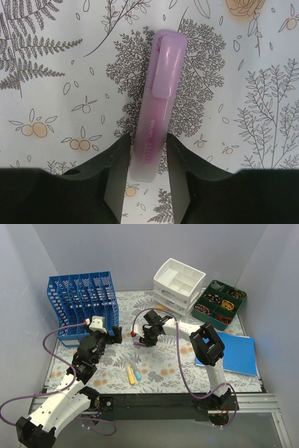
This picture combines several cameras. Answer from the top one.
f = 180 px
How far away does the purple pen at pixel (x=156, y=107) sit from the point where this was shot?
13.1 centimetres
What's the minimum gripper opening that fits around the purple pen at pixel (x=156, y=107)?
2.3 centimetres
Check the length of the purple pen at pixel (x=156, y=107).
11.8 centimetres
